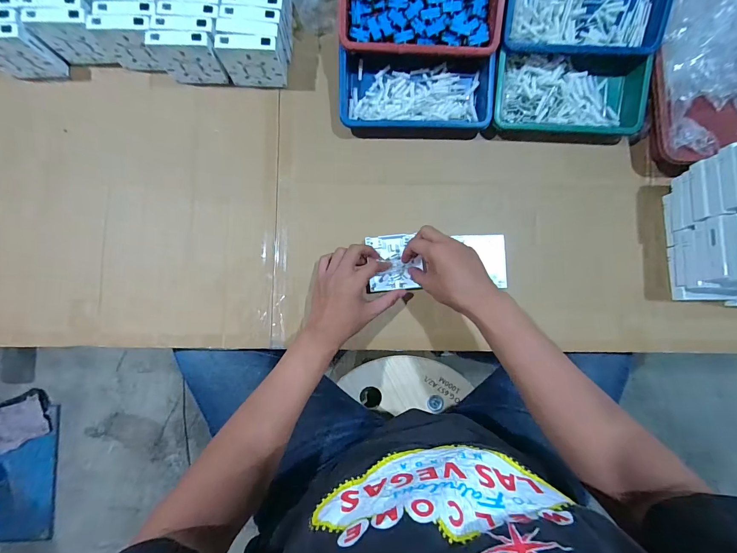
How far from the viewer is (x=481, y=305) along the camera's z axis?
420 millimetres

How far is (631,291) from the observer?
538 millimetres

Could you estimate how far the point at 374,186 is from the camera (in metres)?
0.600

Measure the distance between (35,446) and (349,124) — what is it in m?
1.542

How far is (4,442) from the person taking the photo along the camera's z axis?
1.183 meters

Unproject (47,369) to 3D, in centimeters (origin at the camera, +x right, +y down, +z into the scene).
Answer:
(-111.6, 32.2, 118.9)

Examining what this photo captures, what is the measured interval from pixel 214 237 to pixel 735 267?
2.355 feet

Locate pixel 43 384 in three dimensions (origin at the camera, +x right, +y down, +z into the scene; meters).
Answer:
(-1.131, 0.376, 1.190)

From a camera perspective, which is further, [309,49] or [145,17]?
[309,49]

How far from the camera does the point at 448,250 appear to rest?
454 mm

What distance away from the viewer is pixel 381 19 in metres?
0.500

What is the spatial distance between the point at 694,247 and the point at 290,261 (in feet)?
1.946

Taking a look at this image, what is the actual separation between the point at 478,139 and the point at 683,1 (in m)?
0.331

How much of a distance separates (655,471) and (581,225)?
0.379m

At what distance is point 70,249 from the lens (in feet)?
1.740

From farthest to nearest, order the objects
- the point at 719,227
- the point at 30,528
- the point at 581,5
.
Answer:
the point at 30,528 → the point at 581,5 → the point at 719,227

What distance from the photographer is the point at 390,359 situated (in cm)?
60.9

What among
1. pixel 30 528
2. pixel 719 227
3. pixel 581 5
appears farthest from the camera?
pixel 30 528

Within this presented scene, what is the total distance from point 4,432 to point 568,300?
177.6 cm

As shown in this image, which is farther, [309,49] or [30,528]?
[30,528]

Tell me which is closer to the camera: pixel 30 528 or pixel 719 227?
pixel 719 227

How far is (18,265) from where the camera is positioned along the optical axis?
0.526 meters

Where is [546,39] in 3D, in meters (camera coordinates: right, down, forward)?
(0.265, -0.352, 0.507)
